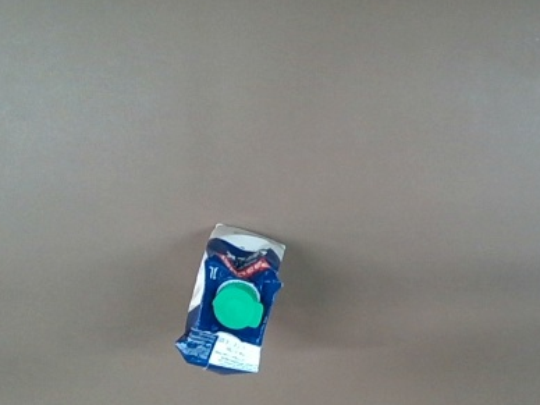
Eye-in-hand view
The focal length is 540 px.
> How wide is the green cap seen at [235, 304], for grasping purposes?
3.4 centimetres
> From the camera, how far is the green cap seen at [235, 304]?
37.2 centimetres
